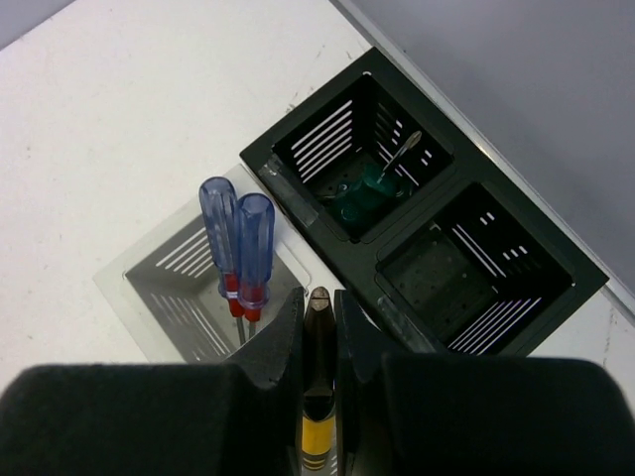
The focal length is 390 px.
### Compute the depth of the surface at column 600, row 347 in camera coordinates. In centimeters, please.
31.6 cm from the camera.

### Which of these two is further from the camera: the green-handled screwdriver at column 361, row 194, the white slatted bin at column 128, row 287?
That's the green-handled screwdriver.

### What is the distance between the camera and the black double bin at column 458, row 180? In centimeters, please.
Somewhere near 21.6 cm.

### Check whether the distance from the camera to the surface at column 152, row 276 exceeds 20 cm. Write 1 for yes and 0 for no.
1

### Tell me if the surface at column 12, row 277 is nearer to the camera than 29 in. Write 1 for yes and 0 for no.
1

